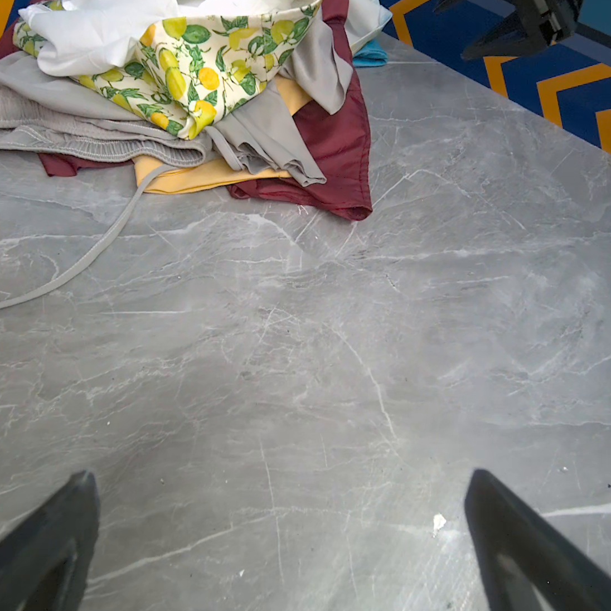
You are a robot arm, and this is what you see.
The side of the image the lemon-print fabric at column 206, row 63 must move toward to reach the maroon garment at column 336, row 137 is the right.
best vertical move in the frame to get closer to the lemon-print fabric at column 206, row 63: up
